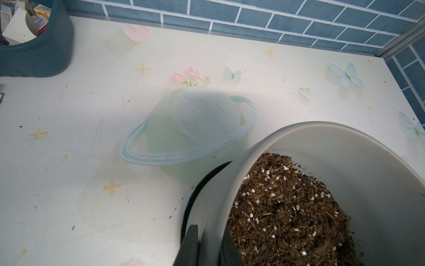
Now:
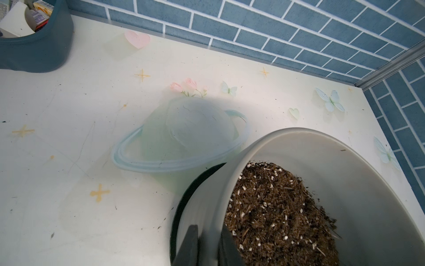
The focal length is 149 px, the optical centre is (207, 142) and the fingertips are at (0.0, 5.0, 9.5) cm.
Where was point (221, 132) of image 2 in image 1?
[227, 120]
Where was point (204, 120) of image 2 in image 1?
[209, 109]
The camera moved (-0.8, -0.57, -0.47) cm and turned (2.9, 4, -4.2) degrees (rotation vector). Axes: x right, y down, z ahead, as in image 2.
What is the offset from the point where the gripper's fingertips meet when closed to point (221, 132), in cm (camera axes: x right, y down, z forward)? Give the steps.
Match in image 1: (227, 120)
Lens distortion: small
Without the rotation = (227, 120) rotated by (-2.9, -4, 4.2) degrees = (218, 129)
Parallax in x = 218 - 221 = -3 px, too small to triangulate
Depth ≈ 31.1 cm
Right of the camera ≈ 2.9 cm
Down from the camera ≈ -1.8 cm
Offset = (right, down, depth) - fingertips = (2.9, -1.8, 31.1) - (0.0, 5.0, 9.5) = (2.9, -6.8, 21.6) cm
Would the fingertips close on that exact spot? no
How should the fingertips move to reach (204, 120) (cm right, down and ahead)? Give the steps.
Match in image 1: (209, 109)
Lens distortion: small
Without the rotation = (209, 109) rotated by (-2.9, -4, 4.2) degrees = (201, 117)
Parallax in x = 201 - 204 = -3 px, too small to triangulate
Depth ≈ 30.9 cm
Right of the camera ≈ -0.6 cm
Down from the camera ≈ -4.1 cm
Offset = (right, down, depth) - fingertips = (-0.6, -4.1, 30.9) - (0.0, 5.0, 9.5) = (-0.6, -9.1, 21.4) cm
Would the fingertips close on that exact spot? no
